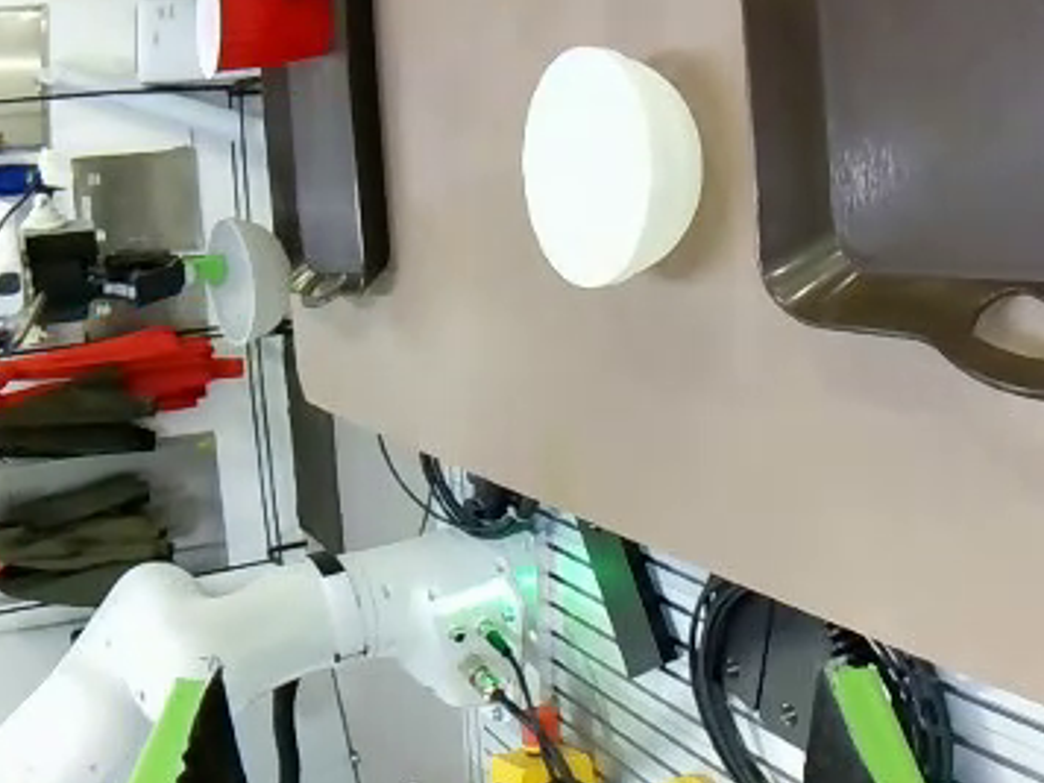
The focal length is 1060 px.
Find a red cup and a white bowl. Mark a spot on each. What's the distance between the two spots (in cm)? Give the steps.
Red cup: pixel (253, 21), depth ≈ 86.5 cm
White bowl: pixel (614, 139), depth ≈ 46.2 cm
Offset in the image plane ≈ 33.9 cm
Depth offset = 86.5 - 46.2 = 40.3 cm
Total distance = √(offset in the image plane² + depth offset²) = √(33.9² + 40.3²) = 52.7 cm
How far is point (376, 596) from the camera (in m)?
1.009
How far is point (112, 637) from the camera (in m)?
0.898
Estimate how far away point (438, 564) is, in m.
1.035
